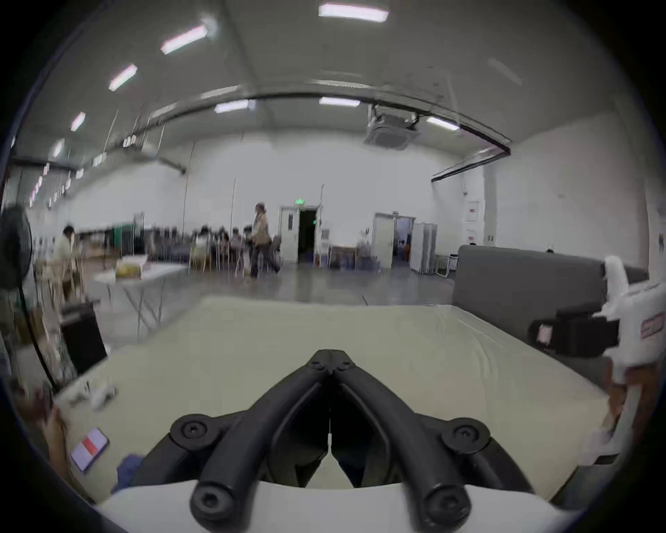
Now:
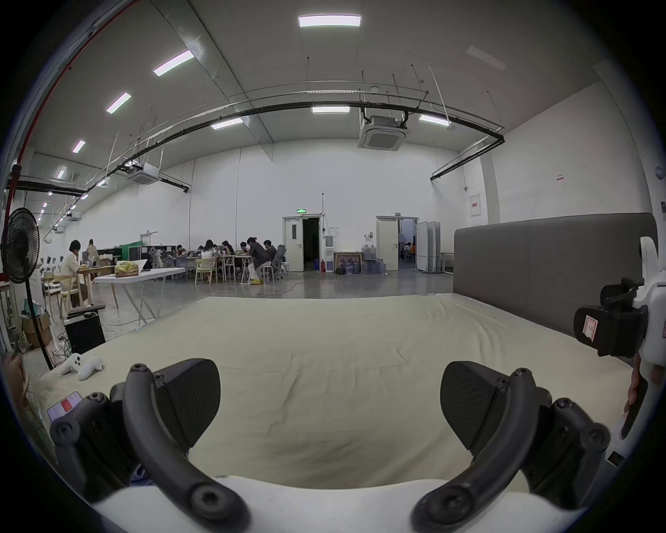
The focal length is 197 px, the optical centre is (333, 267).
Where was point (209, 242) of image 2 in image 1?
[204, 228]
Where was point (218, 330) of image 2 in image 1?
[228, 339]
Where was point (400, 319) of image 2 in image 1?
[407, 333]
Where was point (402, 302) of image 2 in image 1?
[406, 314]
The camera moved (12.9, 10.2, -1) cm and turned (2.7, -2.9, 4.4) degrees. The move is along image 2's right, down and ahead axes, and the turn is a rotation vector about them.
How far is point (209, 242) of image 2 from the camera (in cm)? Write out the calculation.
Same point in image 1: (204, 228)
Lens distortion: too large to triangulate
Estimated depth ≈ 475.0 cm
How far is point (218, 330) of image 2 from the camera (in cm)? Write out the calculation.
Same point in image 1: (228, 339)
Lens distortion: too large to triangulate
Estimated depth ≈ 77.0 cm
